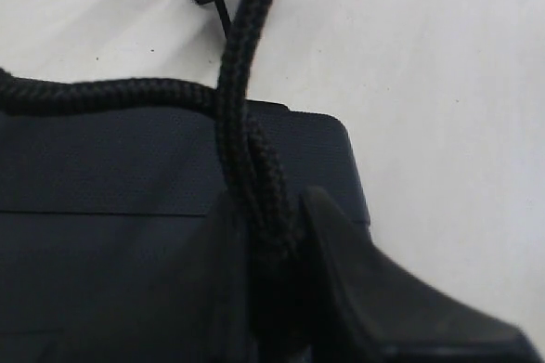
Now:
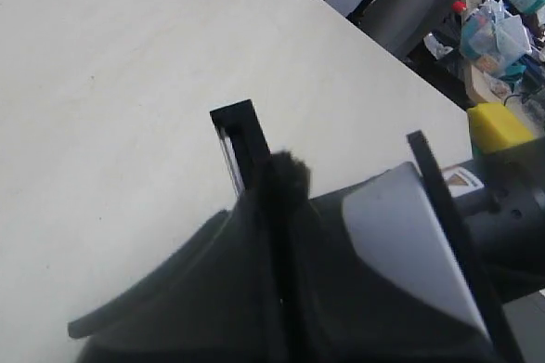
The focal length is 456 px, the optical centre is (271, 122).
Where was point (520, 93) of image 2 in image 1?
out of view
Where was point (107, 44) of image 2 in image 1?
out of view
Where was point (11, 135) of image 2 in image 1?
out of view
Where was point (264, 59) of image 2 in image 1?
out of view
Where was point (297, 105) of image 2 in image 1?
out of view
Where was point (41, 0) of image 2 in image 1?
out of view
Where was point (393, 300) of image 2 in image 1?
on the gripper
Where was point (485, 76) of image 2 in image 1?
out of view
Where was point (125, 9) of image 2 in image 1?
out of view
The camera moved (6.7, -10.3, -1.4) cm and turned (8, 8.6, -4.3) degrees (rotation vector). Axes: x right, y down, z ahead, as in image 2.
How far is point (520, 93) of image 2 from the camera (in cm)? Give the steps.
Match in image 1: out of view, so can't triangulate
Depth ≈ 136.0 cm
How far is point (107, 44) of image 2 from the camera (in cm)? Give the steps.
Match in image 1: out of view, so can't triangulate
Depth ≈ 49.1 cm
